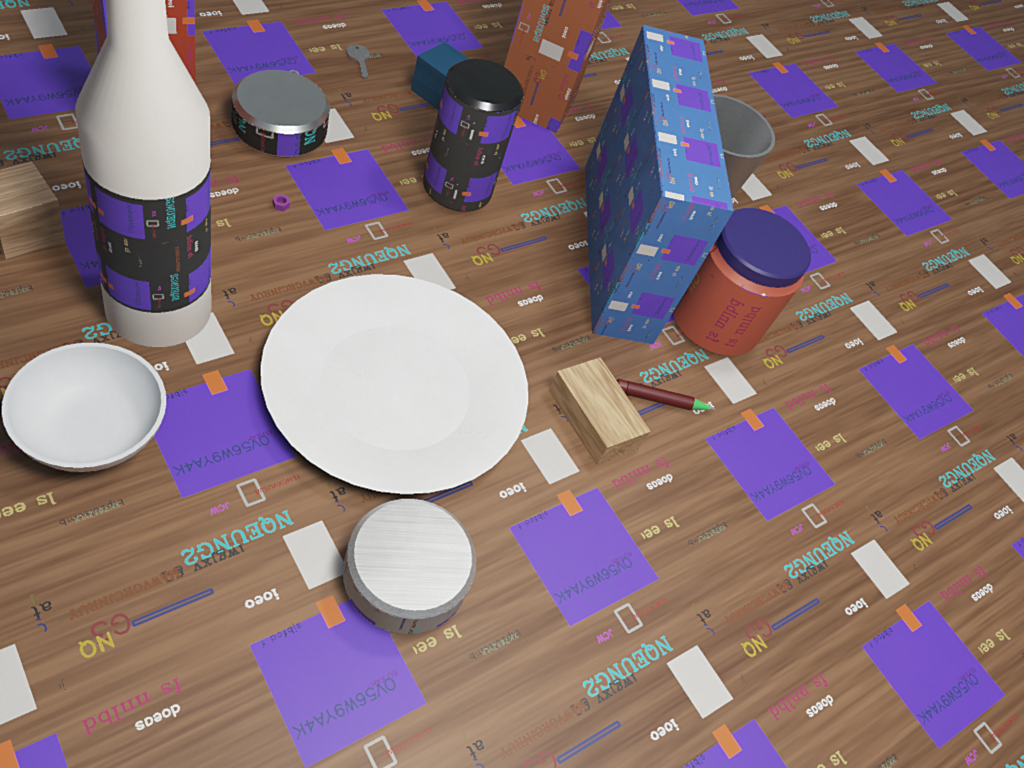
Q1. Tell me if the block at (598, 410) is nearer to the camera than 0.4 metres. Yes or no?
A1. No.

Q2. how far apart the can at (471, 134) and pixel (959, 624)
A2. 0.552 metres.

Q3. how far away is the can at (471, 134) from the camera in this shot
A3. 0.780 metres.

